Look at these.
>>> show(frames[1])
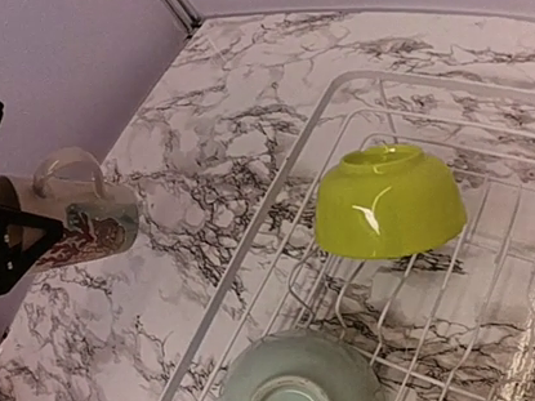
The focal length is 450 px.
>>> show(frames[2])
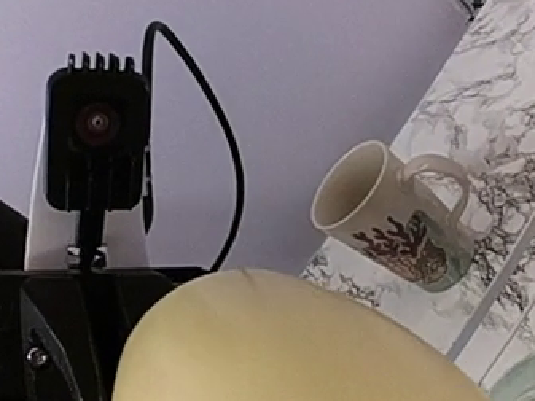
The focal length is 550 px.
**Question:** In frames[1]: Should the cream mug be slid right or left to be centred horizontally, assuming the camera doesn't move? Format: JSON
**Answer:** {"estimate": "right"}

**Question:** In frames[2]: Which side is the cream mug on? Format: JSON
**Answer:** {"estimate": "right"}

